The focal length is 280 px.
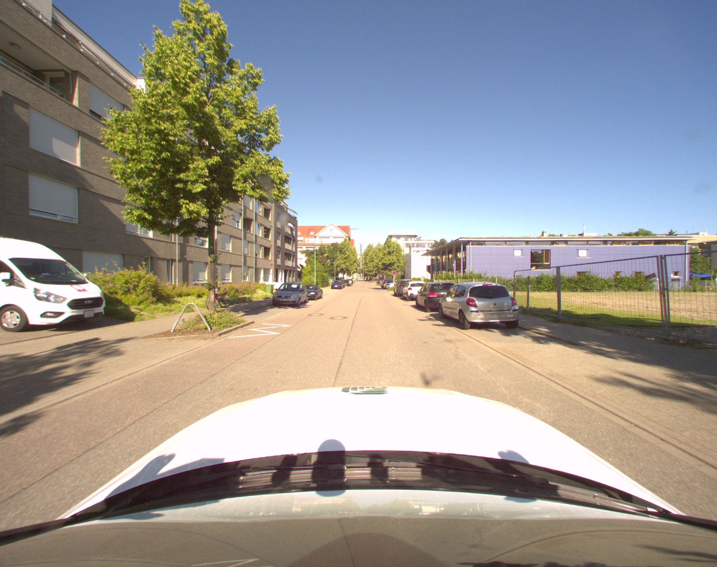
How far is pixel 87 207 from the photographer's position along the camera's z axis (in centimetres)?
1446

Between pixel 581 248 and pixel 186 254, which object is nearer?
pixel 186 254

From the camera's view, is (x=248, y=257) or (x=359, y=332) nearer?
(x=359, y=332)

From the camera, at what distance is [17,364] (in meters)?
5.21

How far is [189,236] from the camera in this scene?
8931 mm

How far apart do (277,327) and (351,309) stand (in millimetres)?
5903

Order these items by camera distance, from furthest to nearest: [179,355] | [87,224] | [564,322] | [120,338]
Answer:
[87,224], [564,322], [120,338], [179,355]

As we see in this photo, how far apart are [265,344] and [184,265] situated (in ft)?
62.9

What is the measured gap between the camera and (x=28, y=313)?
7348 mm

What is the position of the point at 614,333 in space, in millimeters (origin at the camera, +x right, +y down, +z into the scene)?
(6995, 1345, 7602)

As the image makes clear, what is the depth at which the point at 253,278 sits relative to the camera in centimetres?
3538

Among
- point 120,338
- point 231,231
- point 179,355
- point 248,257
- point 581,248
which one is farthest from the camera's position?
point 581,248

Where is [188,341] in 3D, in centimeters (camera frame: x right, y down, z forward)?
(-454, 152, 749)

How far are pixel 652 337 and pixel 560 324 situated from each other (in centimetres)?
252

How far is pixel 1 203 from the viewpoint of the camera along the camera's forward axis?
435 inches

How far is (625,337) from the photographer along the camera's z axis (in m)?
6.98

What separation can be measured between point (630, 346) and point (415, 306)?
11248mm

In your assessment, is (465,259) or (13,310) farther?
(465,259)

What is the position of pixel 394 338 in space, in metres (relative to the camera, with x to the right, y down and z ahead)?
(0.96, 1.46, 7.57)

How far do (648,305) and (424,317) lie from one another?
11572 millimetres

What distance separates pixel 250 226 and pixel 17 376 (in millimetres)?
32673

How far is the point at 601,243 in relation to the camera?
38.6m

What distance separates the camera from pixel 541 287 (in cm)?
2853
